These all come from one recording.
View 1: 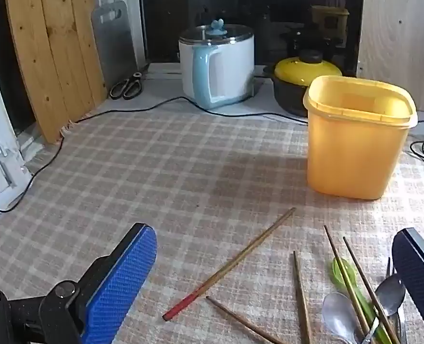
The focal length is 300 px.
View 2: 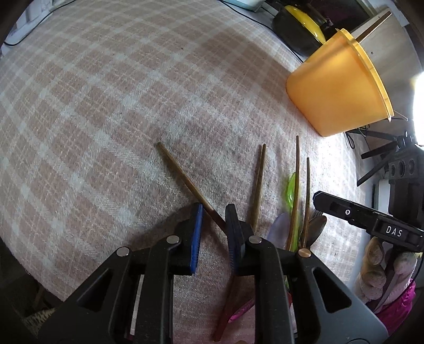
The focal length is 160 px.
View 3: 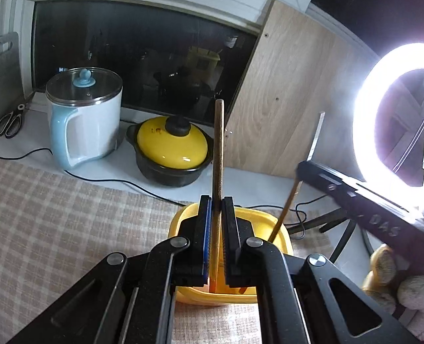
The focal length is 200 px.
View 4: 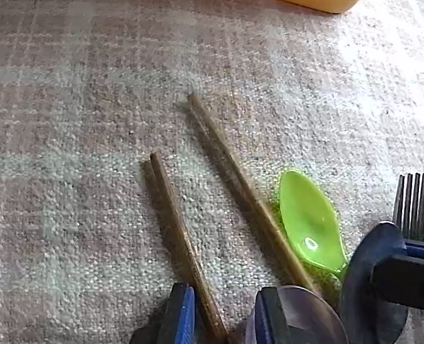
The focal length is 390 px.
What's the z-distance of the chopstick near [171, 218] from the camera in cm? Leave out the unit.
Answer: 13.3
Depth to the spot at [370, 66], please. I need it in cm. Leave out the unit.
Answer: 20.3
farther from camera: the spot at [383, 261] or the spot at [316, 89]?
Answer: spot at [316, 89]
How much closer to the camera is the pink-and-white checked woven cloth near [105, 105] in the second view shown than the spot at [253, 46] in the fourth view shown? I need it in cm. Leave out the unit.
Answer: 7.0
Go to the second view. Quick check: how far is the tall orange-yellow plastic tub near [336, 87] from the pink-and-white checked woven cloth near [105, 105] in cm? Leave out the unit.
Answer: 25.4
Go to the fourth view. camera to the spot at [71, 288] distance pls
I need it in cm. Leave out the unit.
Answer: 11.3
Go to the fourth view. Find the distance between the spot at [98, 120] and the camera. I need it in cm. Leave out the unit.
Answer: 13.9
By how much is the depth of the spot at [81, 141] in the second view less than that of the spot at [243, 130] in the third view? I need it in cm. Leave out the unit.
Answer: 36.1
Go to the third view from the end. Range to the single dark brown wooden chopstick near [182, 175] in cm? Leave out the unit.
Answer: 12.5
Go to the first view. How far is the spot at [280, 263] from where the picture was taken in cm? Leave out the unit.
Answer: 32.1
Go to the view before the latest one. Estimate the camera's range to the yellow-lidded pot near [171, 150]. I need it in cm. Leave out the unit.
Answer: 35.6
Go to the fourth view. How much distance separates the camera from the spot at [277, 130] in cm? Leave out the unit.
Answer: 16.3
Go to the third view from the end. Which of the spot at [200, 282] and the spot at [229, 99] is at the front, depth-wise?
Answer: spot at [200, 282]
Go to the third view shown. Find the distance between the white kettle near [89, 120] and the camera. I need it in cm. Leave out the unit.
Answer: 30.4
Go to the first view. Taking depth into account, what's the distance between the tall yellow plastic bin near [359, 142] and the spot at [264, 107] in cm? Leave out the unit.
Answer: 32.0
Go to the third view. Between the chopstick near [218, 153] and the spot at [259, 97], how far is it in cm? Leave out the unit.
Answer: 34.8
